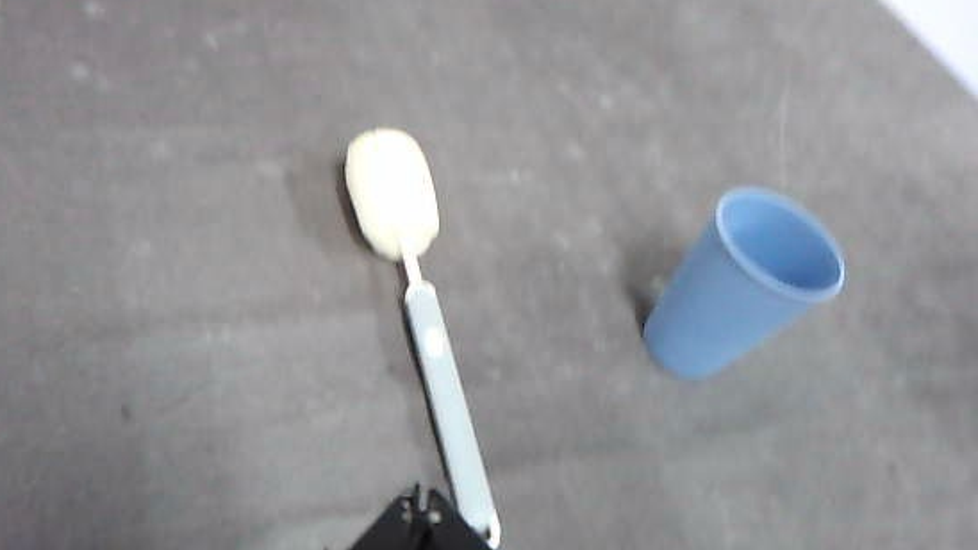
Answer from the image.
1. If we drive the gripper forward 10 centimeters, do the fingertips stop short of the point where they'd be even with the brush at (x=430, y=361)? Reply YES or NO.
YES.
2. is the cup at (x=743, y=283) on the right or left of the robot hand in this shot?
right
3. Left or right: which way does the cup at (x=743, y=283) travel to reach the brush at (x=430, y=361) in this shot?
left
4. Would a 55 centimeters advance of the gripper push its fingertips past the spot where they're even with the cup at (x=743, y=283)? Reply YES or NO.
YES.
